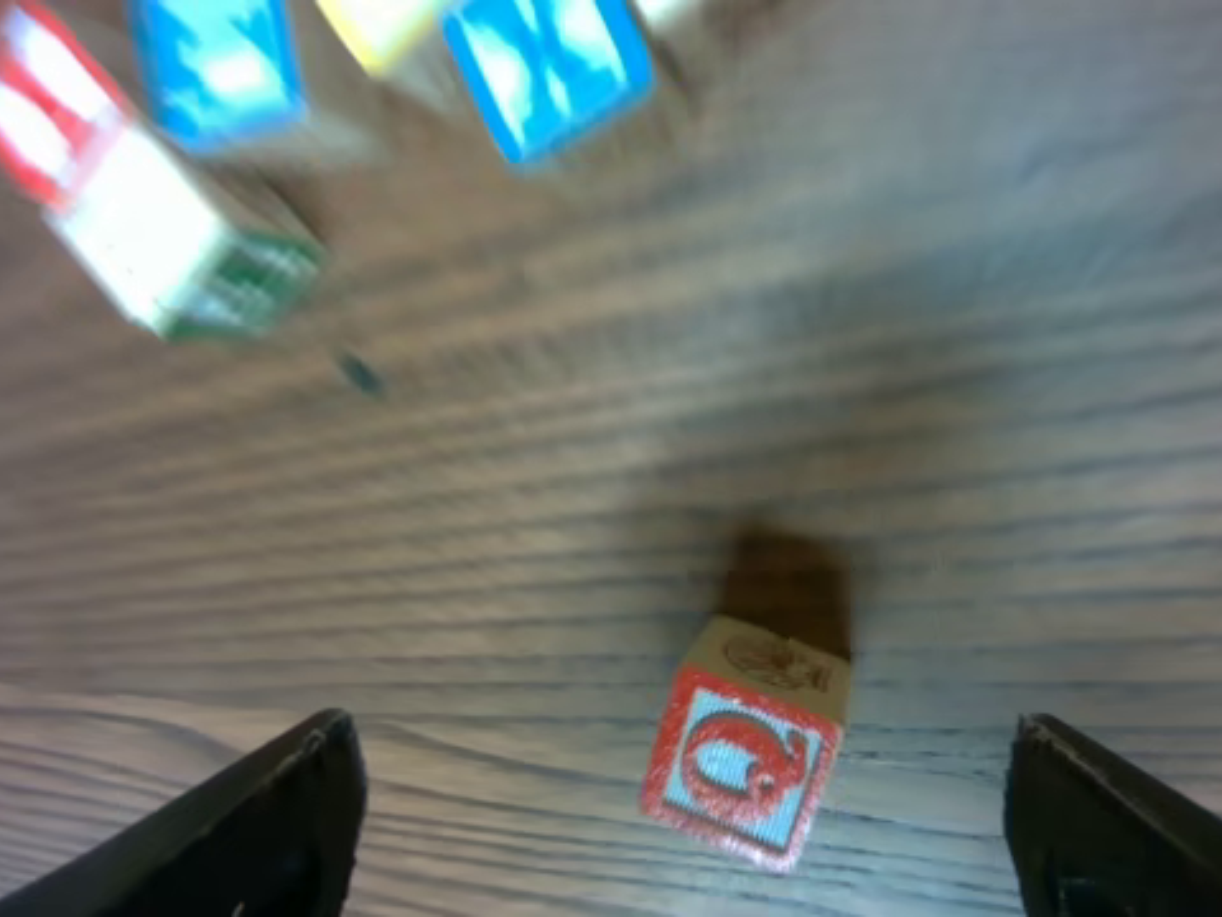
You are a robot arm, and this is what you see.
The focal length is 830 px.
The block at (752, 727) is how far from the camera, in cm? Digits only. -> 13.7
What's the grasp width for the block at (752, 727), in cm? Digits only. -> 2.9
